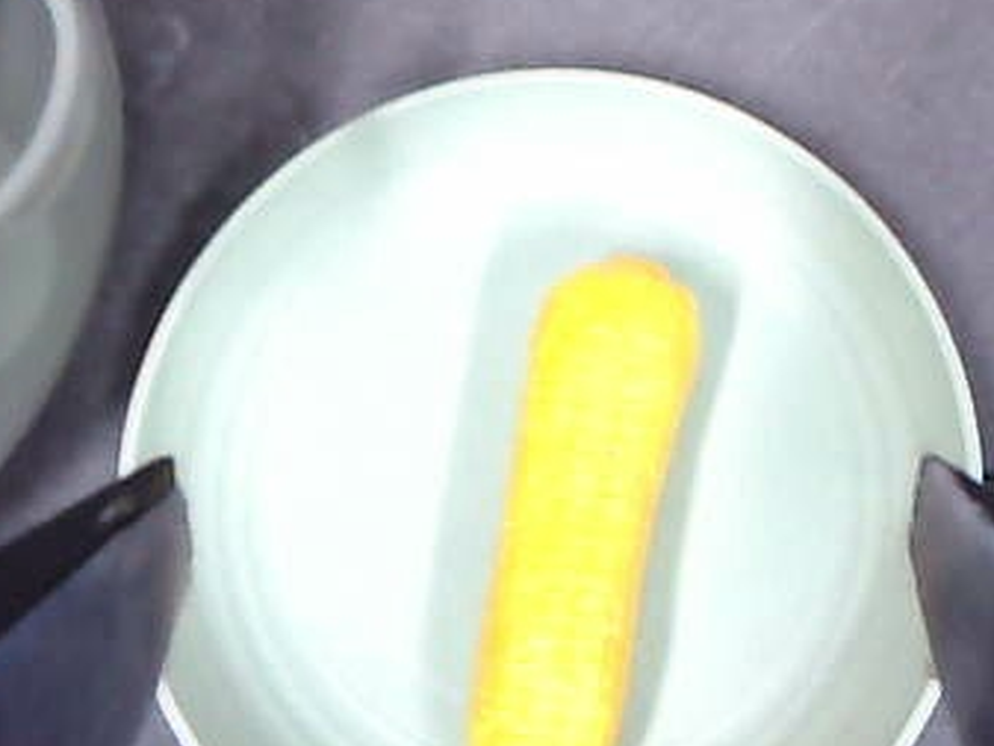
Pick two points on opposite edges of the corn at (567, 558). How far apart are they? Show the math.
Actual size ≈ 3.1 cm
Opposite edges: (502, 544), (640, 574)
Size in the image = sqrt((640 - 502)^2 + (574 - 544)^2) = 141 px
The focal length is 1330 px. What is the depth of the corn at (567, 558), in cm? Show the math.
Depth = focal length * actual size / size in the image = 1330 * 3.1 / 141 = 29.2 cm
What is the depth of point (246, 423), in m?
0.34
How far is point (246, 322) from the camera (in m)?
0.34
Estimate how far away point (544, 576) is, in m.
0.29
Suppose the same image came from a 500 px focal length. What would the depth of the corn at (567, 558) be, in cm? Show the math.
Depth = focal length * actual size / size in the image = 500 * 3.1 / 141 = 11.0 cm
